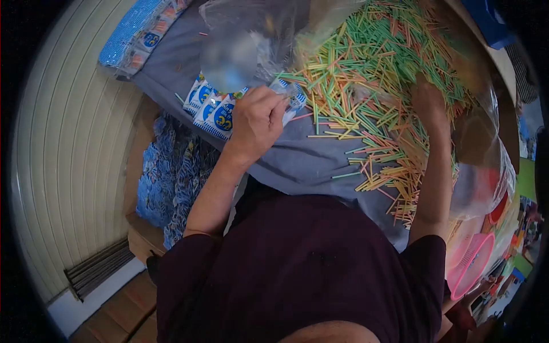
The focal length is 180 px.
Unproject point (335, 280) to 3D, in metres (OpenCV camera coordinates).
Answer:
(0.107, 0.209, 0.288)

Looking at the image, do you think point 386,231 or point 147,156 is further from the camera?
point 147,156

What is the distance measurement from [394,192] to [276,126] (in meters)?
0.31

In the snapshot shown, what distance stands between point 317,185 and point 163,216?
70.9 cm

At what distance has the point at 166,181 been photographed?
649 mm

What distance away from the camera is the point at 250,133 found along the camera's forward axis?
0.793ft

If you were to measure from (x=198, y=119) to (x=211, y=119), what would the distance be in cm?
2.9

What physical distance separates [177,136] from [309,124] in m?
0.56

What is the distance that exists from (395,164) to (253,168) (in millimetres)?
309

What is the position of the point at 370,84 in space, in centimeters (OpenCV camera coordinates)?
(18.1, -18.0, 29.1)

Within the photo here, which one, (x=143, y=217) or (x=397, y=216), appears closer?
(x=397, y=216)

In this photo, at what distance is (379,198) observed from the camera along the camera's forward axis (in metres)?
0.35

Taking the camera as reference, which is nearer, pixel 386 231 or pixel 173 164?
pixel 386 231

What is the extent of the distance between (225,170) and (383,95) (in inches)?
13.61

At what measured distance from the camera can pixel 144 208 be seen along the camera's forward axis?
0.66 m

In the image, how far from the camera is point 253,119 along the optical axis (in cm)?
23.2

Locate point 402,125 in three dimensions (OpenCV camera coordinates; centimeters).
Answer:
(26.8, -10.5, 31.1)

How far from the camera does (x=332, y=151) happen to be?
339 millimetres

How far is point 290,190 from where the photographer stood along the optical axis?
13.34 inches

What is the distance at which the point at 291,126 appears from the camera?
0.34 m

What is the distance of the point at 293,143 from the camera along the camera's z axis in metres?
0.34
